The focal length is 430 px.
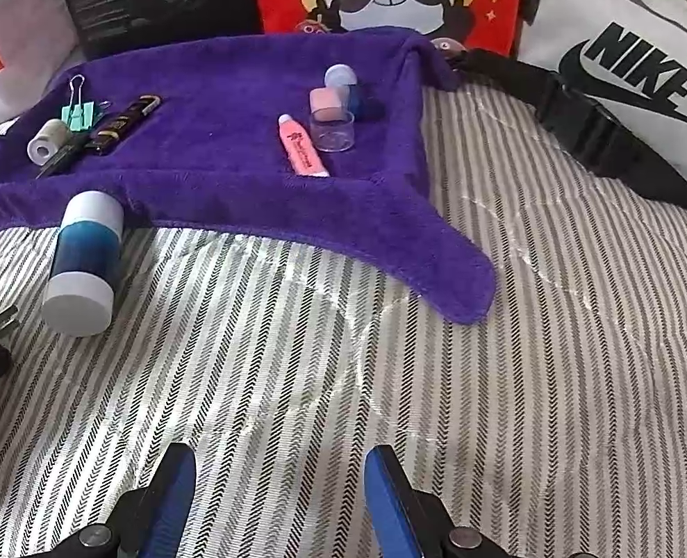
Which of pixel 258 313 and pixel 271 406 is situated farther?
pixel 258 313

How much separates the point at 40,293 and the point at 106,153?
0.423ft

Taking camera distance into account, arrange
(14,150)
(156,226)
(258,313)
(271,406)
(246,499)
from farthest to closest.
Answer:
(14,150), (156,226), (258,313), (271,406), (246,499)

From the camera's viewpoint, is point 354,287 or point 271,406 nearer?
point 271,406

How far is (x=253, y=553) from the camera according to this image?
124 millimetres

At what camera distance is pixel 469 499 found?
13.6 centimetres

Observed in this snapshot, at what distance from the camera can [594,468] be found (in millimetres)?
141

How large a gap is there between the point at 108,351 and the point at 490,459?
175 mm

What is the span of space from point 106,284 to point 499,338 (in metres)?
0.181

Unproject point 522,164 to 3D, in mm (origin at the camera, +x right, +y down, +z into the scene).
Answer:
(121, -79, 264)

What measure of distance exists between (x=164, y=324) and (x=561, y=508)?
19.0 centimetres

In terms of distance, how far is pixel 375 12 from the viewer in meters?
0.318

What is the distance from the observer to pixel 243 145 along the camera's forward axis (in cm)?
26.7

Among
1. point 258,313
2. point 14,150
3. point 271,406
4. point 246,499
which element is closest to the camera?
point 246,499

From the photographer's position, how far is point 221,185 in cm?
19.4

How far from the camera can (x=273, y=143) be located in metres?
0.266

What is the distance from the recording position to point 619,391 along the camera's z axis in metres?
0.162

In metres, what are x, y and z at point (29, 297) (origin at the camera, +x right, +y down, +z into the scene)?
(-0.182, 0.004, 0.201)

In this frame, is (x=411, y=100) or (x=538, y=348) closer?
(x=538, y=348)

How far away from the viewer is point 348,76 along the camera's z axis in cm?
28.8

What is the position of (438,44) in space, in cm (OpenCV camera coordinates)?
(9.0, -21.0, 33.4)

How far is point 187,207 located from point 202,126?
11.4cm

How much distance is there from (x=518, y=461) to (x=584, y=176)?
8.32 inches
